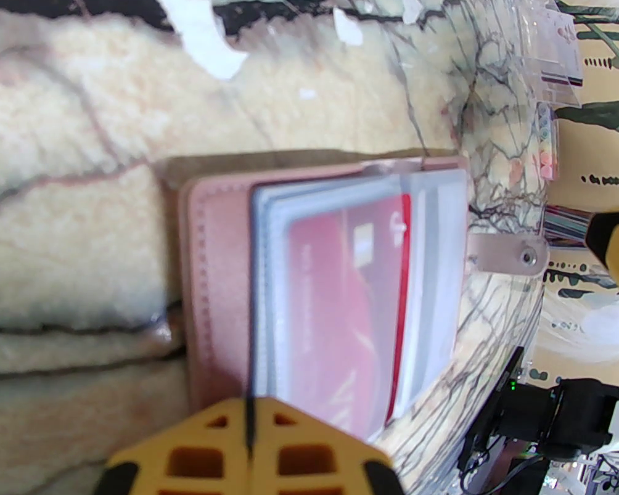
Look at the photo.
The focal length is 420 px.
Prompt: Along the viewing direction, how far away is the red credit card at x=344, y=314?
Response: About 10.9 cm from the camera.

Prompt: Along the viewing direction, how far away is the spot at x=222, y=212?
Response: About 8.0 cm from the camera.

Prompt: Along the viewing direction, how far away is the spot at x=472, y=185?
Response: About 21.5 cm from the camera.

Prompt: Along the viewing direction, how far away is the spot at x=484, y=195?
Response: About 23.7 cm from the camera.

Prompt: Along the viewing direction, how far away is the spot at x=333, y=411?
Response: About 11.5 cm from the camera.

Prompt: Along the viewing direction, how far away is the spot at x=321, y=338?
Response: About 10.4 cm from the camera.

